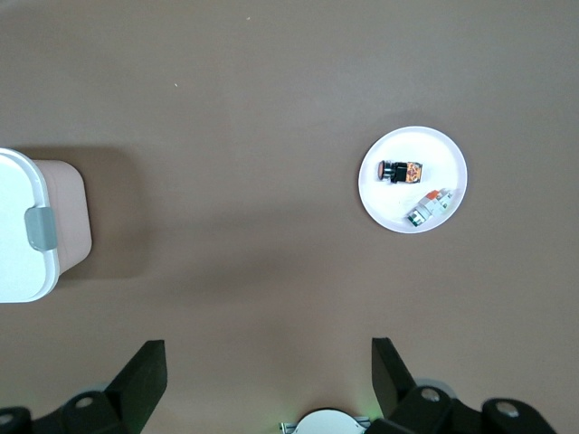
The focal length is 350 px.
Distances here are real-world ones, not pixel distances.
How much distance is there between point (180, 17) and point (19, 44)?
294 mm

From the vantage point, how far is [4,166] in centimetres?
49.8

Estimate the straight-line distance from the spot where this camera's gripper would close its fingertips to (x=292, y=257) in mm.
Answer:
496

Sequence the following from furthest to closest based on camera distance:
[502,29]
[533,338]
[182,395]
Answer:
1. [182,395]
2. [533,338]
3. [502,29]

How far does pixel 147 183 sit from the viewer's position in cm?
64.9

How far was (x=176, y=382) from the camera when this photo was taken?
0.73 m

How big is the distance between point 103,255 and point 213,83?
1.287 feet

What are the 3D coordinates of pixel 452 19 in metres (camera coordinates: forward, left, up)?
(0.564, -0.262, 0.324)

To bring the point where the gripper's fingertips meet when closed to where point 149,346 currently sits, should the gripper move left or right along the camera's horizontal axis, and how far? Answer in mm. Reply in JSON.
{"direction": "left", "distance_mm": 47}

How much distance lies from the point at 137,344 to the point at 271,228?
37.5 cm

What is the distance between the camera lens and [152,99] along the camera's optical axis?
618 millimetres

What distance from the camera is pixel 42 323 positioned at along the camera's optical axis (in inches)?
28.35

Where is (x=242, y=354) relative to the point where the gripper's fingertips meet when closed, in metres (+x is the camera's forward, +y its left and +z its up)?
(0.543, 0.090, -0.217)

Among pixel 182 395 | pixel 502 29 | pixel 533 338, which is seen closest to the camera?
pixel 502 29

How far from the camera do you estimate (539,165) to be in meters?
0.60

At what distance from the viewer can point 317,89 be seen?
0.60 meters

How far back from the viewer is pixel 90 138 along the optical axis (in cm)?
63.8

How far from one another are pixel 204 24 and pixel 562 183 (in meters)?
0.67

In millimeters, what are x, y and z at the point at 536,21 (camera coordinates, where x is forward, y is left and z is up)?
(557, -393, 316)

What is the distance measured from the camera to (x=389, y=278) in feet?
2.15

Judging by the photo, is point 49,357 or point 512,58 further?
point 49,357

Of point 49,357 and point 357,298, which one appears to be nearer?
point 357,298

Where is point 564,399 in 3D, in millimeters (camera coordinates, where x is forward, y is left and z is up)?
(683, -535, -355)

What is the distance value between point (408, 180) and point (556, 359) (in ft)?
1.53

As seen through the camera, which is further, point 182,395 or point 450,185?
point 182,395

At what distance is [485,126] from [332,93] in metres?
0.27

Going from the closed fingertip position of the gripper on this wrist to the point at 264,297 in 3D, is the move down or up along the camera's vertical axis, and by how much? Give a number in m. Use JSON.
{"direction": "down", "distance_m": 0.093}
